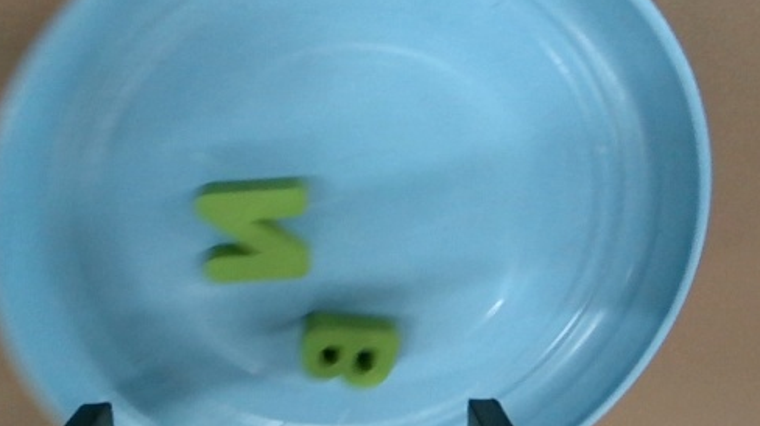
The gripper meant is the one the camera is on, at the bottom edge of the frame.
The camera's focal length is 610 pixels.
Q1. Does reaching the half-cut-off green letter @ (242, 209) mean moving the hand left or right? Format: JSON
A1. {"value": "left"}

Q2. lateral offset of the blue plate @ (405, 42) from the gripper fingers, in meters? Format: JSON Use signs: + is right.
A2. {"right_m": 0.031}

